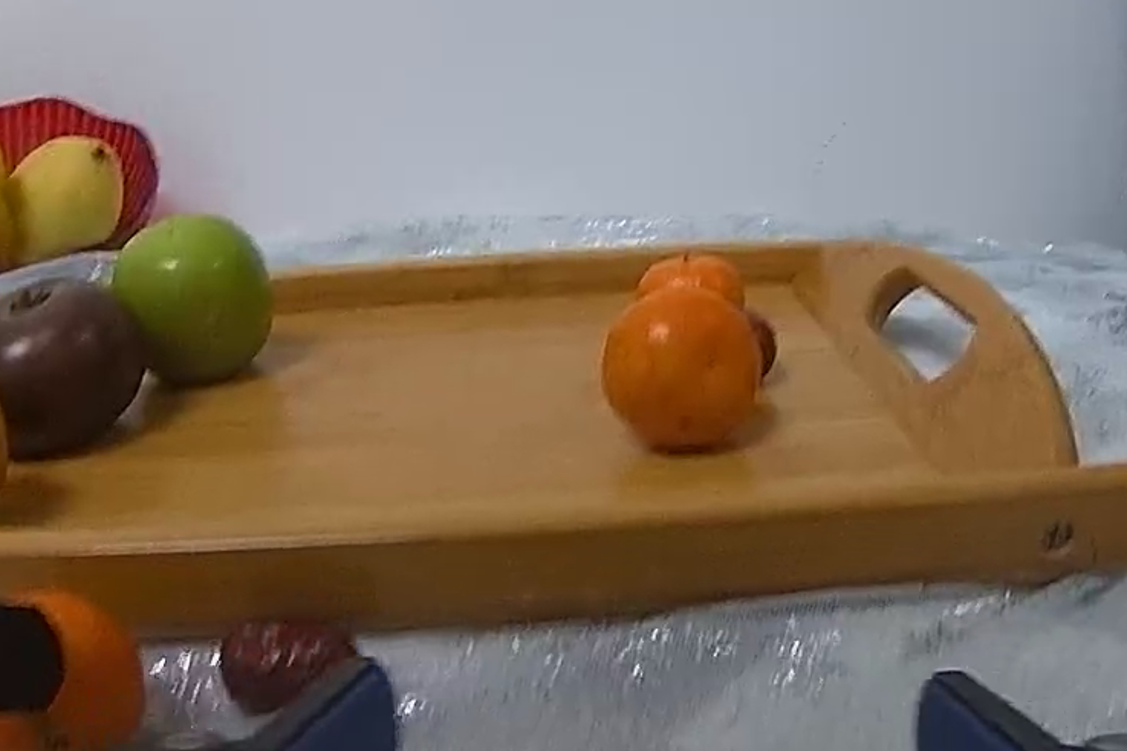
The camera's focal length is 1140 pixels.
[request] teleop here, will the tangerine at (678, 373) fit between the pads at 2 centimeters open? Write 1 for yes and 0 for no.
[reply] 0
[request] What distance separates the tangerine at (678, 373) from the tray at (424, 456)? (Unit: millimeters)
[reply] 75
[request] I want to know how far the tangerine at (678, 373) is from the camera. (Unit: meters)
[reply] 0.289
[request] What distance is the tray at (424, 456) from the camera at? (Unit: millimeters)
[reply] 308
